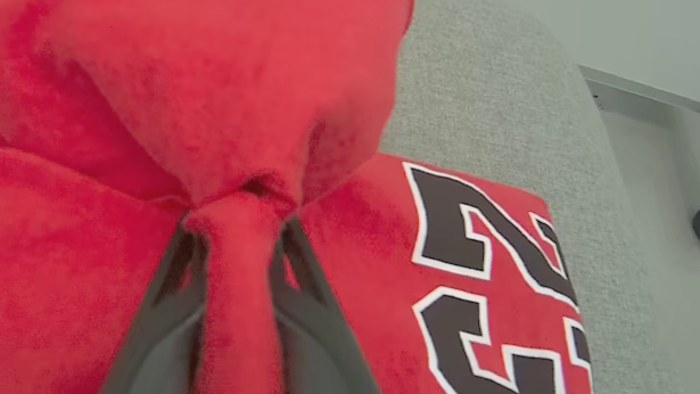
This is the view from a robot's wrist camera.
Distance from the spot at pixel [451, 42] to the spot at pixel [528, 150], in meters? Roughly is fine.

roughly 0.07 m

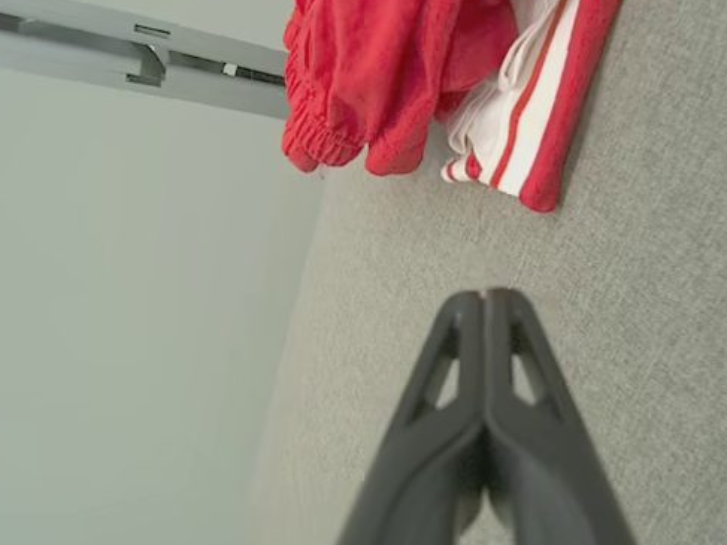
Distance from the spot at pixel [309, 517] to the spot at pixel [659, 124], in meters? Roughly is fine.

roughly 0.30 m

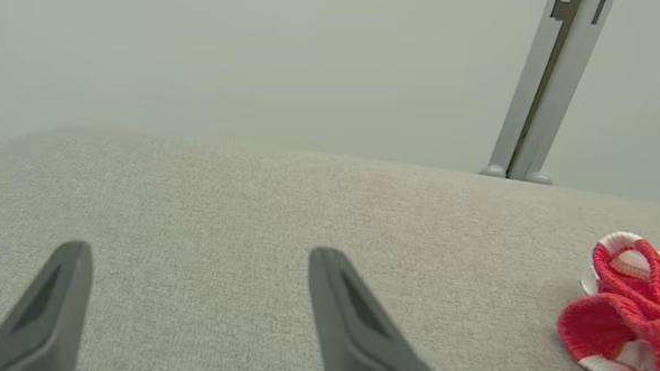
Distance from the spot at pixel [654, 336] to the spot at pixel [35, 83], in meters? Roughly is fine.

roughly 0.89 m

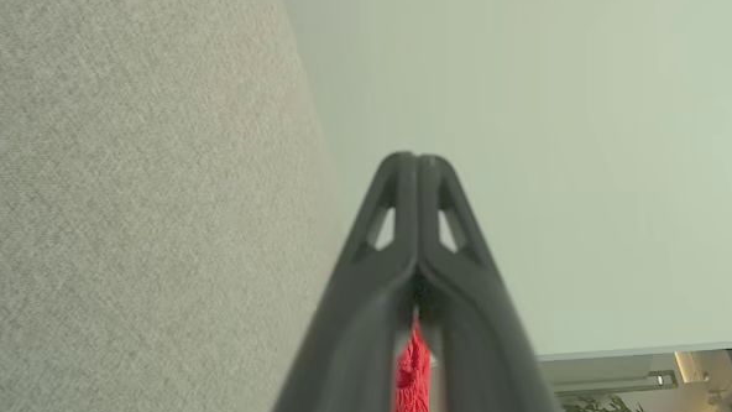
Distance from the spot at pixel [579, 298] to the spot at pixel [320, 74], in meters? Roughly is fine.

roughly 0.76 m

